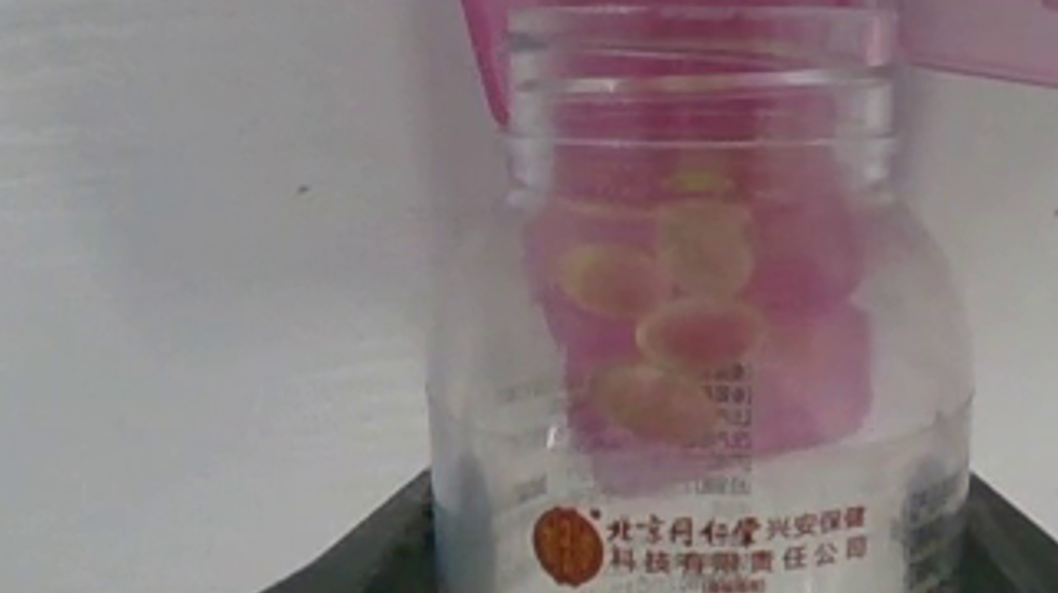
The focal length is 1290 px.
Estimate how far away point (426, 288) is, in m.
0.168
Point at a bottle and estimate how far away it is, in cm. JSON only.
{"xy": [700, 340], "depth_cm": 10.3}
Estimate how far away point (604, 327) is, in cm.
10.4
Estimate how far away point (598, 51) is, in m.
0.105
